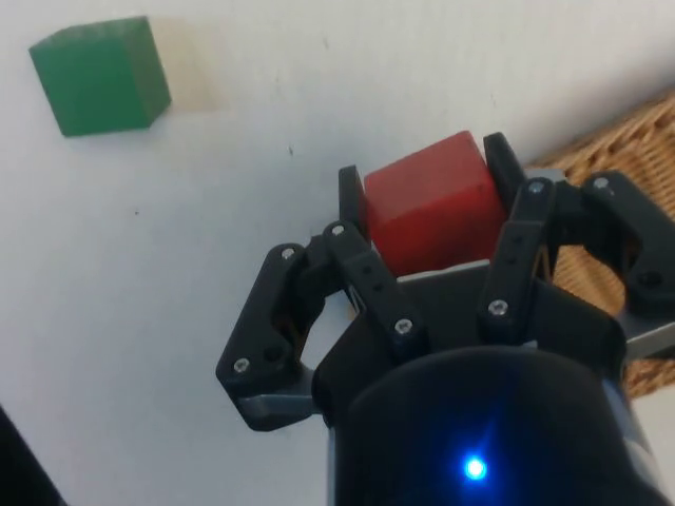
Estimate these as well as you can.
- How much is the width of the green block (meters)? No need to be exact. Format: JSON
- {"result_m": 0.07}
- Depth to the green block, please. (in meters) No need to be exact. Format: JSON
- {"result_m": 0.33}
